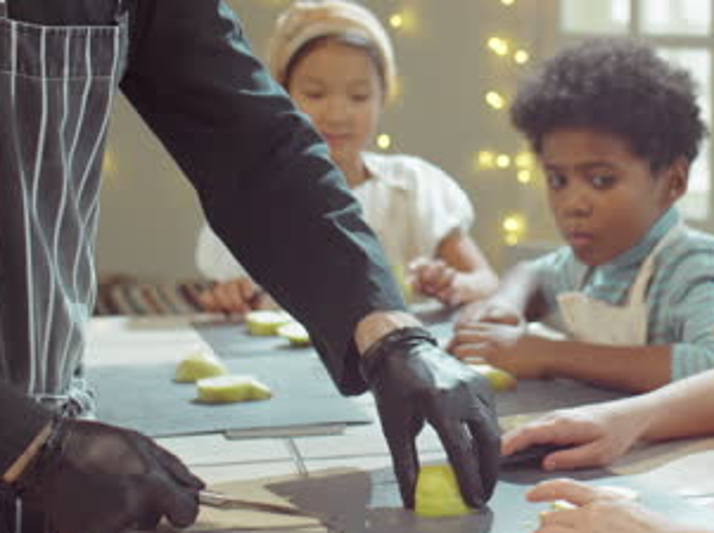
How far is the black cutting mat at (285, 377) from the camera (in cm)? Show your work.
Opposite edges: (95, 416), (357, 400)
Physical size ≈ 27.9 cm
Size in the image = √((357 - 95)² + (416 - 400)²) = 262 px
Focal length ≈ 1420 px
Depth = focal length · physical size / size in the image = 1420 · 27.9 / 262 = 151.2 cm
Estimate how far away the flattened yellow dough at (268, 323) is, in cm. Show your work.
Opposite edges: (244, 320), (293, 320)
Physical size ≈ 7.0 cm
Size in the image = 293 - 244 = 49 px
Depth = focal length · physical size / size in the image = 1420 · 7.0 / 49 = 202.9 cm
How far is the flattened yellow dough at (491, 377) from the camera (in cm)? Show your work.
Opposite edges: (469, 365), (515, 383)
Physical size ≈ 5.7 cm
Size in the image = √((515 - 469)² + (383 - 365)²) = 49 px
Depth = focal length · physical size / size in the image = 1420 · 5.7 / 49 = 165.2 cm
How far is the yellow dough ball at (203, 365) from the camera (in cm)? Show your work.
Opposite edges: (173, 379), (224, 365)
Physical size ≈ 6.0 cm
Size in the image = √((224 - 173)² + (379 - 365)²) = 53 px
Depth = focal length · physical size / size in the image = 1420 · 6.0 / 53 = 160.8 cm
